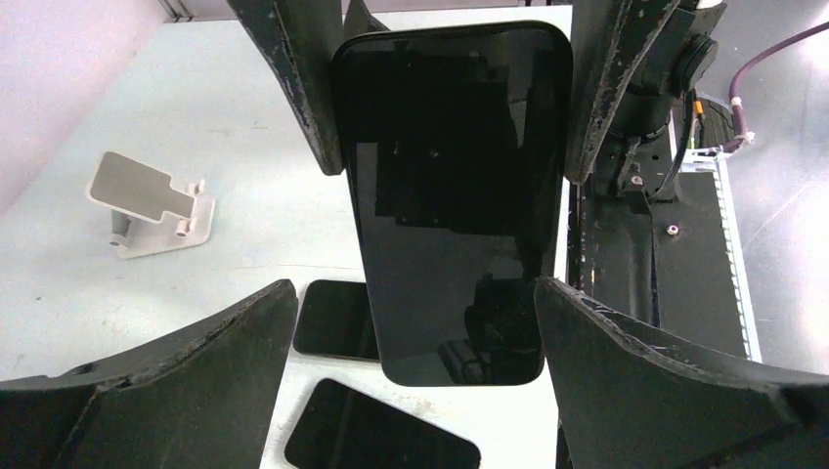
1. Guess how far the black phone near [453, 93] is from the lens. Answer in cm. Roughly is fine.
Close to 13 cm.
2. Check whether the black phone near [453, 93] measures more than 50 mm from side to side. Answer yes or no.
Yes.
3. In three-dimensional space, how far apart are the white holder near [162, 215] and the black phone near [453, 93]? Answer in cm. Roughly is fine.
Around 41 cm, point to point.
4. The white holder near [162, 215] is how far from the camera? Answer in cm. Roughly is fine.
I'd say 43 cm.
